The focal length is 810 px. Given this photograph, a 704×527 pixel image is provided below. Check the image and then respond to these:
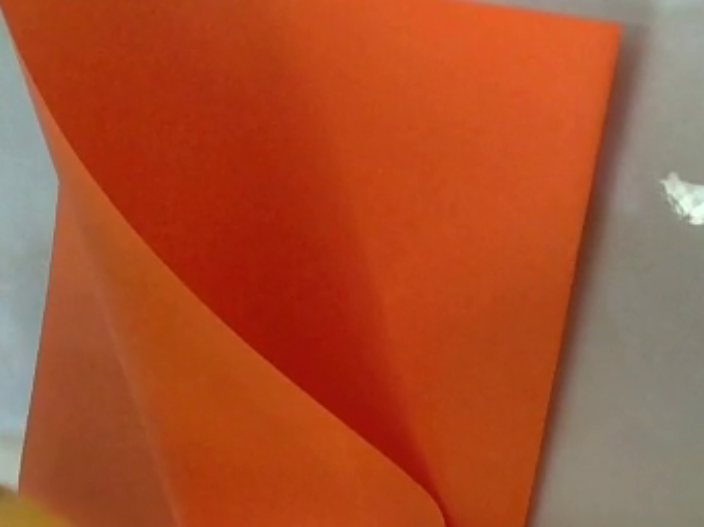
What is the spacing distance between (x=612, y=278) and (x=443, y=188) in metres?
0.020

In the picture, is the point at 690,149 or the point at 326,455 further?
the point at 326,455

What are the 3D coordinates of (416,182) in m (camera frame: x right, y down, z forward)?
(0.007, -0.008, 0.085)

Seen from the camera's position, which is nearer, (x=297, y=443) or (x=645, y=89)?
(x=645, y=89)

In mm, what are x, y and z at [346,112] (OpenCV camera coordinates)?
(0, -16, 90)

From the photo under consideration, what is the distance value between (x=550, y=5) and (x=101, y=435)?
0.314 feet

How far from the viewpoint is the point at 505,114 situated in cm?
7.8

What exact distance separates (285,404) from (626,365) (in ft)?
0.139

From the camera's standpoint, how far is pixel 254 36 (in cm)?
9.8

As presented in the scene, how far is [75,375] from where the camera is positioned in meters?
0.136

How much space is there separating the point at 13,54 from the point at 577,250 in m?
0.113

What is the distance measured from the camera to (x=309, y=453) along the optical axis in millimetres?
97

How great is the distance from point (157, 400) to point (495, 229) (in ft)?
0.182

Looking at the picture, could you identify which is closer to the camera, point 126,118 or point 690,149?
point 690,149

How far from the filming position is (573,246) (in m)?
0.075

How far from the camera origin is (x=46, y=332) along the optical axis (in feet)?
0.465

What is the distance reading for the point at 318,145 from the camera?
0.306 feet

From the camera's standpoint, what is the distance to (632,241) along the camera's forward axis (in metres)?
0.072

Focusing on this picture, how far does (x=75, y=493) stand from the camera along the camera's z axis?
13.8cm

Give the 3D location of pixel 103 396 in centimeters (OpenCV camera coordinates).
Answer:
(-3.8, 2.1, 13.0)

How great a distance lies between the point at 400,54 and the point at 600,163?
25 millimetres
